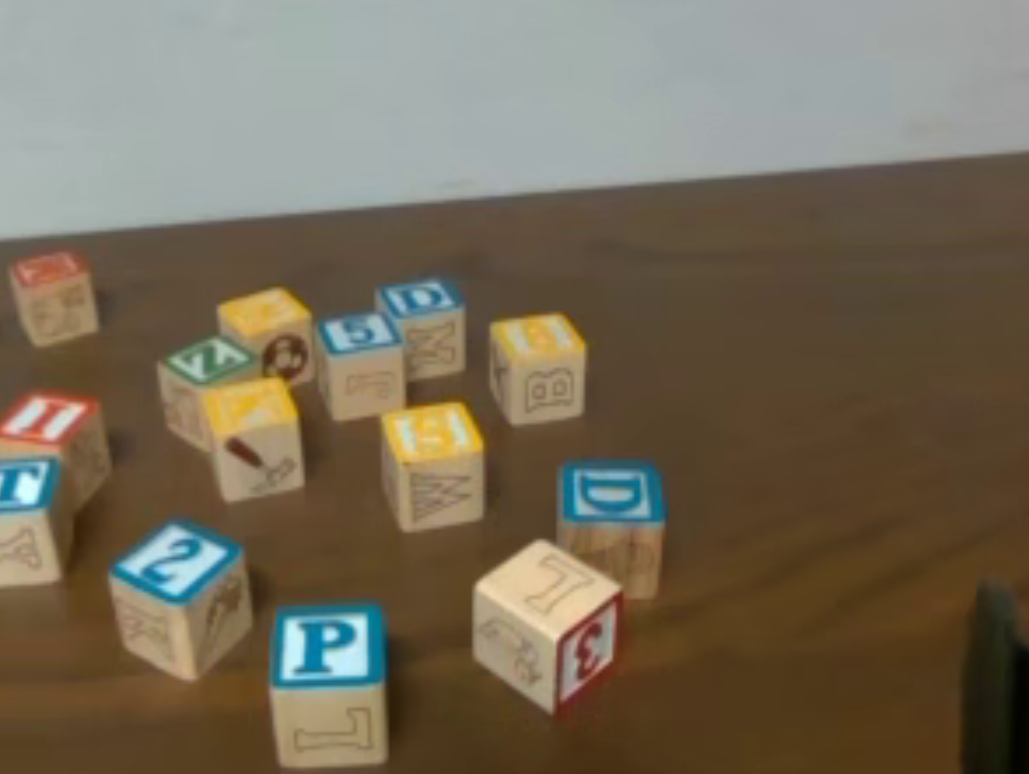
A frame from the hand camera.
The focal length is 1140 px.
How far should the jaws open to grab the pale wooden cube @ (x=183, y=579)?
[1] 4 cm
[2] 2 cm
[1]
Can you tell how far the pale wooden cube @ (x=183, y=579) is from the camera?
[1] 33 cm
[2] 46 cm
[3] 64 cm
[1]
